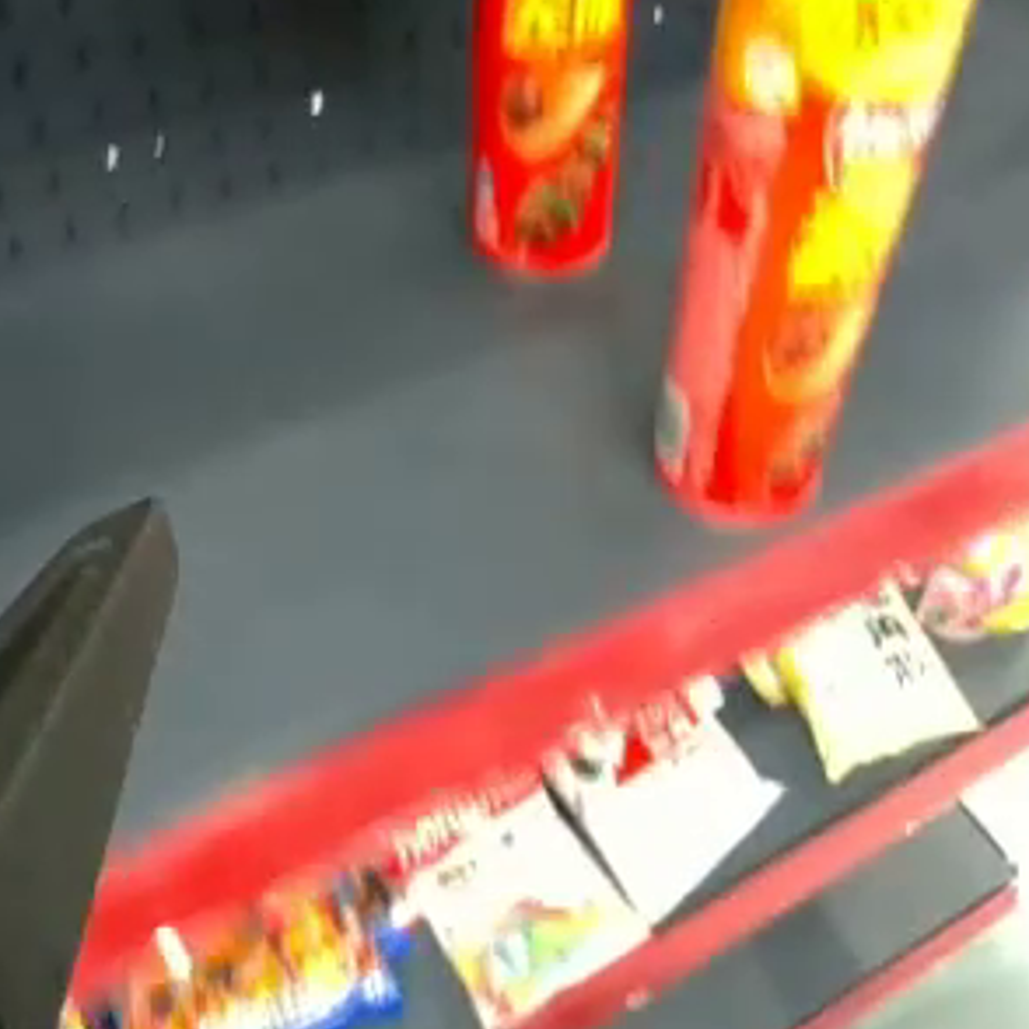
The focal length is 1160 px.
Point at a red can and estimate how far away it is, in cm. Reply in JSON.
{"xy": [530, 159], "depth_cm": 48.5}
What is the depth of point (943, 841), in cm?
127.4
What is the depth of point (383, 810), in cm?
39.1
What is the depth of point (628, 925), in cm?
76.4
